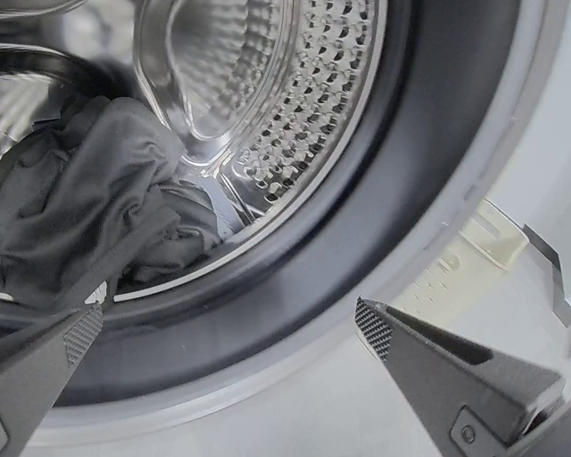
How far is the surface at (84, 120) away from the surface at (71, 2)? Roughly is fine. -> 5 in
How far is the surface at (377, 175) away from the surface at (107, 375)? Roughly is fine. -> 8 in
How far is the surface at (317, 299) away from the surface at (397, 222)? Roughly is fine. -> 3 in
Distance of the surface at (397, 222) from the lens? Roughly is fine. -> 6 in
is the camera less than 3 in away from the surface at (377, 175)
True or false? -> False
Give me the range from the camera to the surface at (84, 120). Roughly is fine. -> 7 in
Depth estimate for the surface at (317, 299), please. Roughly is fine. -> 7 in
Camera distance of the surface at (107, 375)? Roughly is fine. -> 5 in
